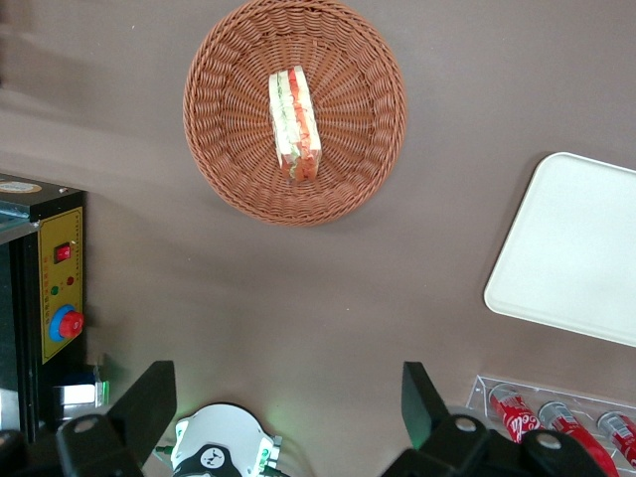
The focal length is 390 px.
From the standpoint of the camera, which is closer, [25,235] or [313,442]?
[25,235]

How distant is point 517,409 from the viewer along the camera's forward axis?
0.62m

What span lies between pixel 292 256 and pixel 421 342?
0.880ft

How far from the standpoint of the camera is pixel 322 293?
2.115ft

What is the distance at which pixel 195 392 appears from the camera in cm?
72.3

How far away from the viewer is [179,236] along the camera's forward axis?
0.62 m

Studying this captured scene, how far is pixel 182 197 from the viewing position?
0.60 metres

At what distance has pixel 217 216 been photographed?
610 millimetres

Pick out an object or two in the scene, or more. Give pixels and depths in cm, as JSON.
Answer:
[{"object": "sandwich", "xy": [295, 123], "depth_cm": 45.6}, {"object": "red button", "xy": [63, 253], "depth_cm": 57.6}, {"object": "tray", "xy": [576, 249], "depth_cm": 59.7}, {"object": "basket", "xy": [230, 149], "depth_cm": 56.3}]

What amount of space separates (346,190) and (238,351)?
35.2 centimetres

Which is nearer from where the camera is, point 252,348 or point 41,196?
point 41,196

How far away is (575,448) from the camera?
0.306ft

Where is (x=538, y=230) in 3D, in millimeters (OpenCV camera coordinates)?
(334, -21, 590)

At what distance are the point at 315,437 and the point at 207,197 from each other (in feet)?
1.64

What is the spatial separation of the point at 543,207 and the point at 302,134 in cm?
38.6

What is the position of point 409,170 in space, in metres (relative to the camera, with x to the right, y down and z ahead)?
(0.133, -0.109, 0.572)

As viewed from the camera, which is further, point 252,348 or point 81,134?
point 252,348

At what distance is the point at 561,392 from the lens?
68.1 cm
